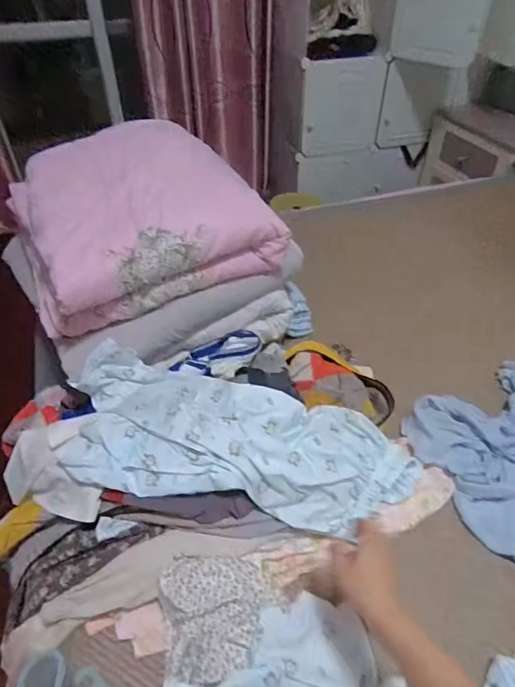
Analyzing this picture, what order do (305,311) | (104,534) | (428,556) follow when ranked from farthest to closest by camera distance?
(305,311), (428,556), (104,534)

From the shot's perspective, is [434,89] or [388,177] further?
[388,177]

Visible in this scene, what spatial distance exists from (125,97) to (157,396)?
2.257 meters

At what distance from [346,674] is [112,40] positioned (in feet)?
8.627

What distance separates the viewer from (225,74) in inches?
80.32

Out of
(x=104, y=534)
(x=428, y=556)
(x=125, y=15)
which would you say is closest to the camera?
(x=104, y=534)

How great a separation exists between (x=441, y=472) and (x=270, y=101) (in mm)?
2107

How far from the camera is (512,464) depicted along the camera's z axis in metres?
0.721

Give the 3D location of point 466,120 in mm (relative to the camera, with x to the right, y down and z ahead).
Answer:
(949, -1011, 2000)

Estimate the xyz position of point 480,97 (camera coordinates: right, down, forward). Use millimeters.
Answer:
(974, -1071, 1927)

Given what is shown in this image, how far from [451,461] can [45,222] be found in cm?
79.6

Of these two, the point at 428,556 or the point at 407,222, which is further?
the point at 407,222

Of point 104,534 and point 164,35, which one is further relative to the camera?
point 164,35

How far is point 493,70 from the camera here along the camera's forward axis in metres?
1.860

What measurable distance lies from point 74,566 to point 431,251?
1684mm

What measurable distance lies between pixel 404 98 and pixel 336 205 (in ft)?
2.065

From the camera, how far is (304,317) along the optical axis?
991 mm

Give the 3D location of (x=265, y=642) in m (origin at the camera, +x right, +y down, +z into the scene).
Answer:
(0.009, 0.345, 0.510)

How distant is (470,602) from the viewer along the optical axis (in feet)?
2.043

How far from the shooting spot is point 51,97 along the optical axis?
6.252ft

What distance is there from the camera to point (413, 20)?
1.820 metres

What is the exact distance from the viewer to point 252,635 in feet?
1.706

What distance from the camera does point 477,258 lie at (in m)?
1.719
